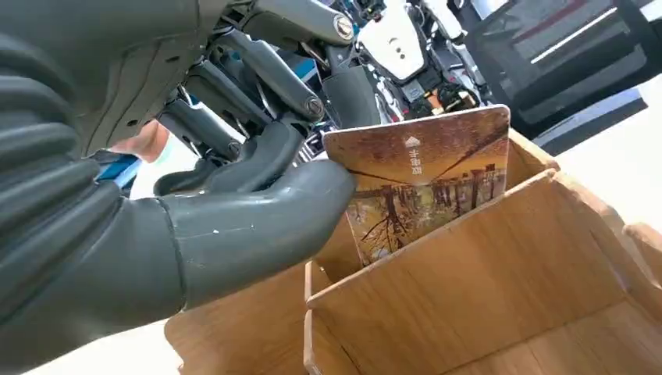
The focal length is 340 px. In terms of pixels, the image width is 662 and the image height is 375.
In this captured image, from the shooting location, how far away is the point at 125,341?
0.506 metres

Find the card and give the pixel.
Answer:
[426, 183]

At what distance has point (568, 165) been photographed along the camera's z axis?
1.321 ft

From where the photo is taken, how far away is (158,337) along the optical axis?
1.805 feet
